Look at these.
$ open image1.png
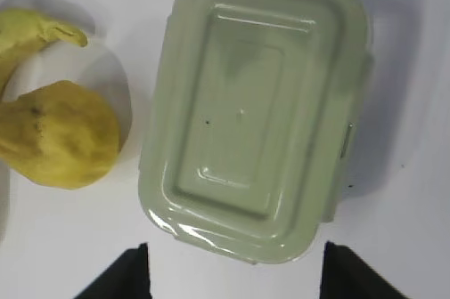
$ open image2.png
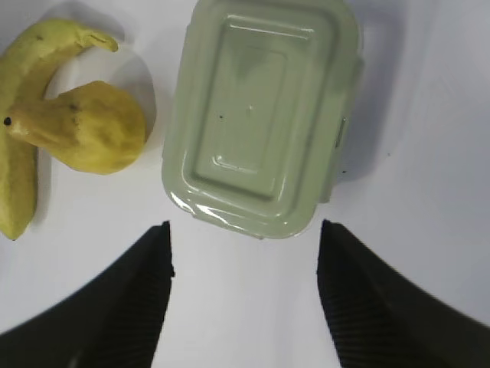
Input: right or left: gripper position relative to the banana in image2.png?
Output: Right
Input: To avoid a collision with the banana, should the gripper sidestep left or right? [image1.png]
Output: Right
